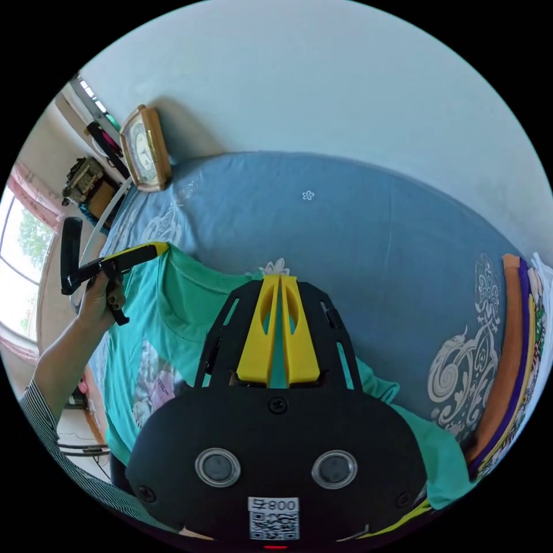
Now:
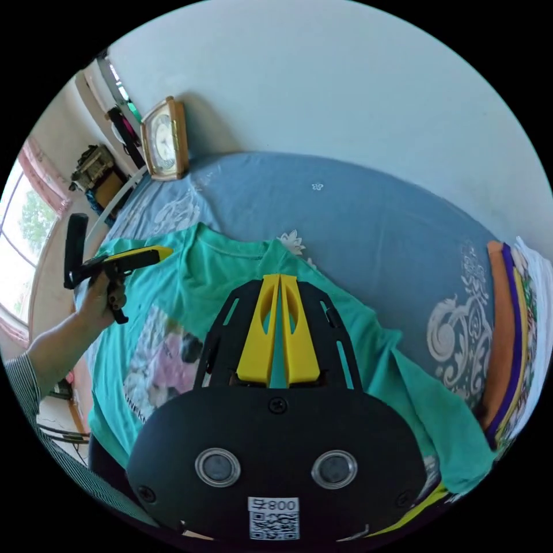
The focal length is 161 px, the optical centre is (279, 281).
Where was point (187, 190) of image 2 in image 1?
[169, 205]
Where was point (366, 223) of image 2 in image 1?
[369, 244]
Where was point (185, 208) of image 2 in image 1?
[167, 226]
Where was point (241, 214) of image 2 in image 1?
[222, 237]
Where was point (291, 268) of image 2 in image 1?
hidden
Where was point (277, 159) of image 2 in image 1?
[263, 160]
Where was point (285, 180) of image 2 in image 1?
[270, 188]
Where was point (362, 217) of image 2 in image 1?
[363, 236]
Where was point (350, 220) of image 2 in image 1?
[349, 242]
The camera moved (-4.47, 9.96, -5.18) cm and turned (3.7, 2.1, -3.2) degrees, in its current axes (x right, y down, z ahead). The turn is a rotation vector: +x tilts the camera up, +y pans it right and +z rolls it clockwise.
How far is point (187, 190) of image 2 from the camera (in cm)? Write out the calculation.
In image 1: (169, 205)
Lens distortion: too large to triangulate
Depth ≈ 60.8 cm
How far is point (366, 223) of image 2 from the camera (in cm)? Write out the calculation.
In image 1: (369, 244)
Lens distortion: too large to triangulate
Depth ≈ 35.5 cm
